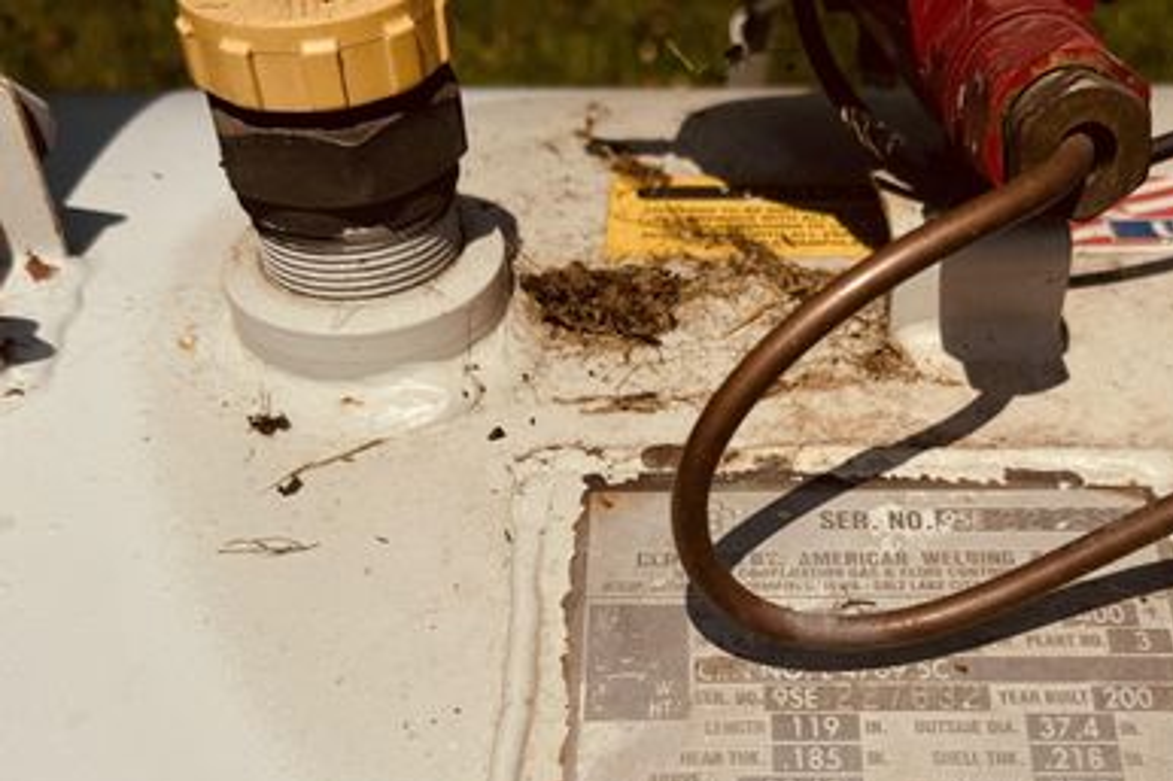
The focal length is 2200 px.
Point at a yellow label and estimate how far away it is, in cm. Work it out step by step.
Location: (739, 220)
Opposite edges: (609, 217), (882, 223)
Apparent size = sqrt((882 - 609)^2 + (223 - 217)^2) = 273 px
Physical size: about 7.1 cm
Distance from the camera = focal length * physical size / apparent size = 2200 * 7.1 / 273 = 57.2 cm
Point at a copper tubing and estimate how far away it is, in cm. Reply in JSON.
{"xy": [976, 597], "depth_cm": 43.3}
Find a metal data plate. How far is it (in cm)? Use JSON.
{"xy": [894, 752], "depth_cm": 43.9}
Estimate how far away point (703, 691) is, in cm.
44.7
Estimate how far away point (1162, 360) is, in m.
0.532
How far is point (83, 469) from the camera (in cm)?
49.7
